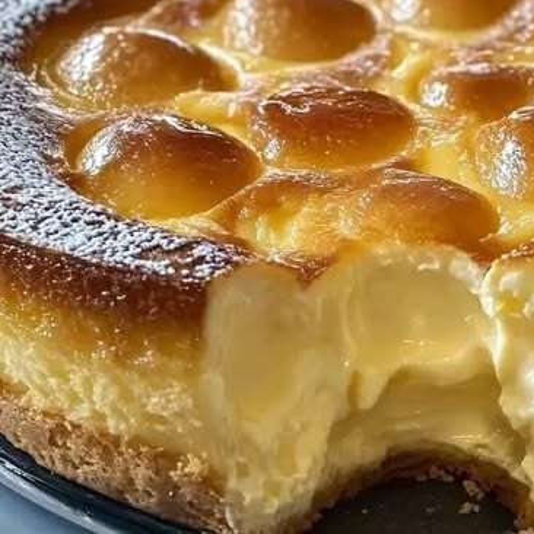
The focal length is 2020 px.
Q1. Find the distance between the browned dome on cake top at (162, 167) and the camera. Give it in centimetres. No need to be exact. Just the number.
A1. 53

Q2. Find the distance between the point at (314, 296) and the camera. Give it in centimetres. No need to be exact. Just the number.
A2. 51

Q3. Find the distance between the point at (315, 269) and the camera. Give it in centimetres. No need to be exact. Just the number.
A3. 51

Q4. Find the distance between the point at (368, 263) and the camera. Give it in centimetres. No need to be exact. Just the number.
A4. 52

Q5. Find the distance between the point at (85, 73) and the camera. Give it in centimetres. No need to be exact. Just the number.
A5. 59

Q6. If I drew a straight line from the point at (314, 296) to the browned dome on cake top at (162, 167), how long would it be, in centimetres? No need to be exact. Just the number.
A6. 6

